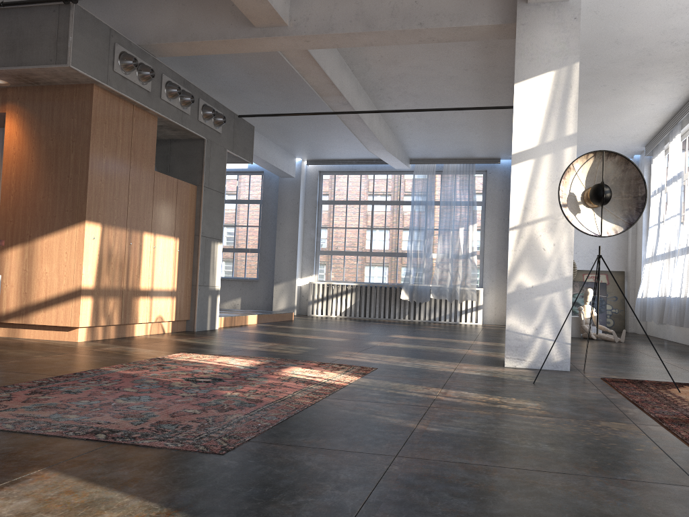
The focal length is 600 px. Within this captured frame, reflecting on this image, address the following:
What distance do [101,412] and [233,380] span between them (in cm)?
119

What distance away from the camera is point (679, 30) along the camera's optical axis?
7213mm

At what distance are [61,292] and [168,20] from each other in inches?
127

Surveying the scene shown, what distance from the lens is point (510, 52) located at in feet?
26.4

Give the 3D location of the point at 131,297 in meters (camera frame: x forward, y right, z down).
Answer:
(7.01, -2.80, 0.31)

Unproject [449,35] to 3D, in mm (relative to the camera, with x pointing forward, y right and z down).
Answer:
(6217, 825, -2463)

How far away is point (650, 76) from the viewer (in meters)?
8.70

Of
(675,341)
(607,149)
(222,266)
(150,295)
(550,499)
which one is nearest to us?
(550,499)

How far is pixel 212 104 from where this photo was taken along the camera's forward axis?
8556mm

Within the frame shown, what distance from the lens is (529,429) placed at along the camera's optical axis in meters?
2.93

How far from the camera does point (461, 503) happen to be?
1851 mm

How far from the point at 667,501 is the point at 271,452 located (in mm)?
1416

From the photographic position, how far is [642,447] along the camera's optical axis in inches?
105

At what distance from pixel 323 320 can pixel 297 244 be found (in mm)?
2800

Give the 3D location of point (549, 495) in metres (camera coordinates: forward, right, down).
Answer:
(1.96, 0.59, 0.74)

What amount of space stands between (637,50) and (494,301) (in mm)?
7495

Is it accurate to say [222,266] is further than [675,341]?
Yes

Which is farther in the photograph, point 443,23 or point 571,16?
point 443,23

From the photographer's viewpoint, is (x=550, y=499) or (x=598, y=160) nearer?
(x=550, y=499)

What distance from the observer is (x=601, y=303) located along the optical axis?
13.7m

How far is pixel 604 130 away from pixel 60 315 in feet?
32.7

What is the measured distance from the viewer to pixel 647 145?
1237 centimetres

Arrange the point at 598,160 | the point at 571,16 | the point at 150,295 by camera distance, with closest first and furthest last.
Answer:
the point at 598,160 → the point at 571,16 → the point at 150,295
